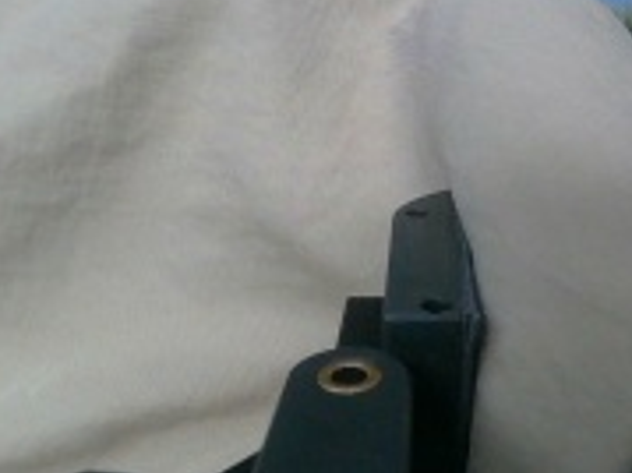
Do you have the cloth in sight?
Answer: Yes
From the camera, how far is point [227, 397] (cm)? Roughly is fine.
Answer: 14 cm
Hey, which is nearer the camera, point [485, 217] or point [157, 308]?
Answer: Point [485, 217]
